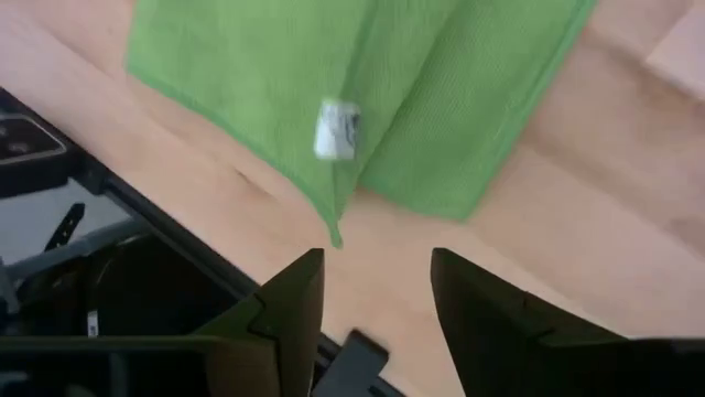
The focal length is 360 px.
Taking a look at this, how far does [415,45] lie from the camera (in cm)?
15.1

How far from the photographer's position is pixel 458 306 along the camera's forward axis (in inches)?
3.46

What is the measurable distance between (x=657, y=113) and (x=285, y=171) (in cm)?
15.9

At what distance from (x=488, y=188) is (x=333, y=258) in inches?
3.43

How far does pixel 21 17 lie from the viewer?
0.221 meters

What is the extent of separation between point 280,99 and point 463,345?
0.460 ft

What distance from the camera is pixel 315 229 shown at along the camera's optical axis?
0.632 ft

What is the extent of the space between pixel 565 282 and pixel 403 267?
0.073m

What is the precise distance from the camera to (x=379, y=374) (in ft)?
0.669

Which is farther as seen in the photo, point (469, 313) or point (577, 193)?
point (577, 193)

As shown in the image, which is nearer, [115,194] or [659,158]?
[659,158]

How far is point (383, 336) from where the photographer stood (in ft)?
0.645

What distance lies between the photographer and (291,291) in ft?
0.248

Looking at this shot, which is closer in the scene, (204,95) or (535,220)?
(535,220)

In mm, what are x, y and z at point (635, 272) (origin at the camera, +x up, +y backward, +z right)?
(-30, -148, 119)

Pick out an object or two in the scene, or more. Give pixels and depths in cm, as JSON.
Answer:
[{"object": "small white label", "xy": [337, 130], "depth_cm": 16.8}]

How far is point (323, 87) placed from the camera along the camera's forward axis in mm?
169

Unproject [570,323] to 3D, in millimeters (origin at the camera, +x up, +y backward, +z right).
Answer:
(-22, -63, 39)
